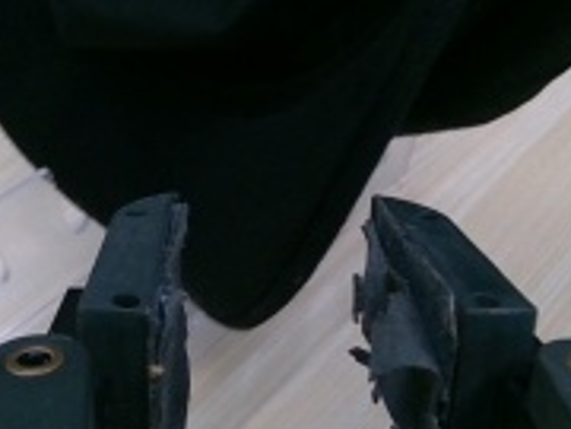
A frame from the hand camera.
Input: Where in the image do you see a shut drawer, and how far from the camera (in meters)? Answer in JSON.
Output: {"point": null, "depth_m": null}
Input: Locate a black cloth with one point. Answer in JSON.
Output: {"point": [261, 42]}
